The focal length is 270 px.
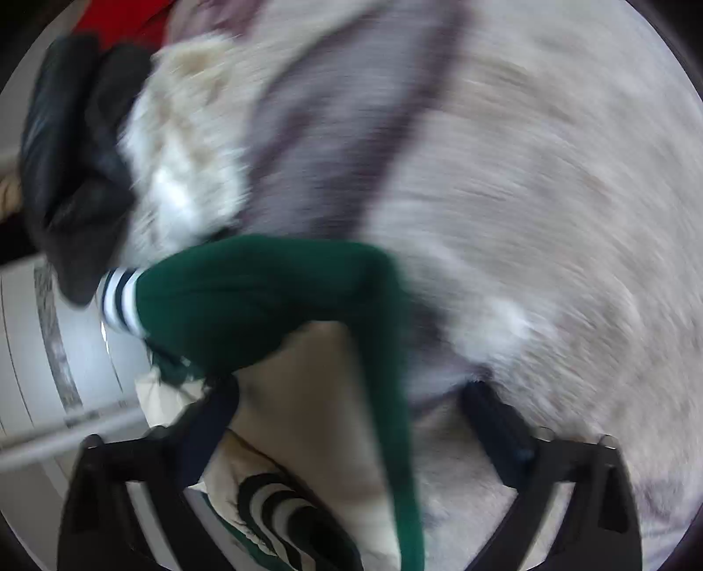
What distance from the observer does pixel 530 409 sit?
8.8 centimetres

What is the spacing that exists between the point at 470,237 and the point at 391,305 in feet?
0.13

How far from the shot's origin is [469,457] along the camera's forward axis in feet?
0.32

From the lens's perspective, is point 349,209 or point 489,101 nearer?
point 489,101

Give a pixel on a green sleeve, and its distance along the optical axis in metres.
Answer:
(263, 299), 0.108 metres

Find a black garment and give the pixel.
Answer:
(74, 167)

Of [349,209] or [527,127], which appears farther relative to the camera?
[349,209]

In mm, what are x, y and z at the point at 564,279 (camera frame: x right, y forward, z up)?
(81, 77, 7)

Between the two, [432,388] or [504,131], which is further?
[432,388]

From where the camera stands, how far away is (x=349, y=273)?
103 millimetres

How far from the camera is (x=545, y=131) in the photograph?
64 mm

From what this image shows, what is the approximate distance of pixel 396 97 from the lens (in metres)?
0.10

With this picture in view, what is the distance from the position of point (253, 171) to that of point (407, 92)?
4.19 inches

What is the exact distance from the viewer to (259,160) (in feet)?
0.49

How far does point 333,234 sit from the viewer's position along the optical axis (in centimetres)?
13.2

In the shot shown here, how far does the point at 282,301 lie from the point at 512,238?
93mm

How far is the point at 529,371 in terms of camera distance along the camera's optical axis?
0.292ft

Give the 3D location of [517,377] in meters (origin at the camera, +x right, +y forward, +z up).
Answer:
(0.070, 0.092, -0.033)

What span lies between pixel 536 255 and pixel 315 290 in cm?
8.6

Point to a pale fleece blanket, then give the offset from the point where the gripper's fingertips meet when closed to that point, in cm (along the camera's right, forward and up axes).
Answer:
(527, 219), offset (6.5, -4.9, 6.5)
